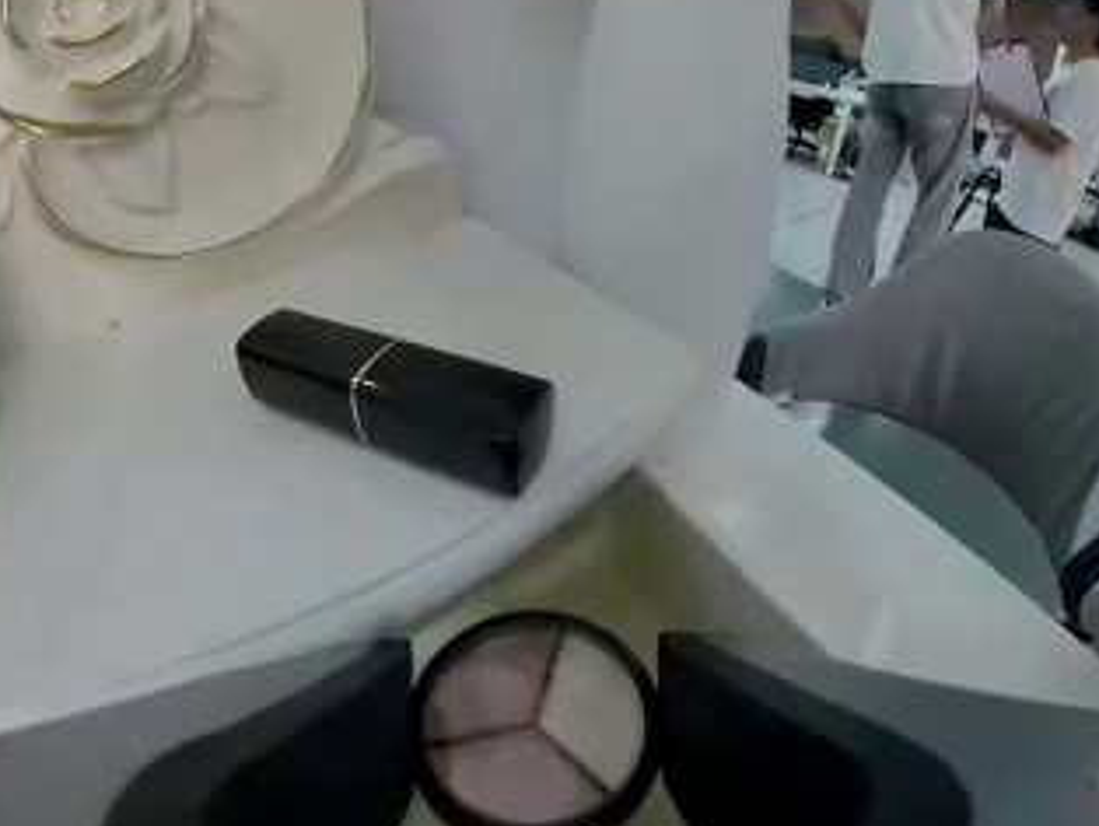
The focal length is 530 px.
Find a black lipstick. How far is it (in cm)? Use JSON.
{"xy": [393, 393], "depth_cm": 10.4}
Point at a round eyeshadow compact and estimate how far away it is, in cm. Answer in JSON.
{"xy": [537, 729], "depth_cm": 8.5}
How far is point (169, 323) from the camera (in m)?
0.153
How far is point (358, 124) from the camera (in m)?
0.166
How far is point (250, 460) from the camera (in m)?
0.114
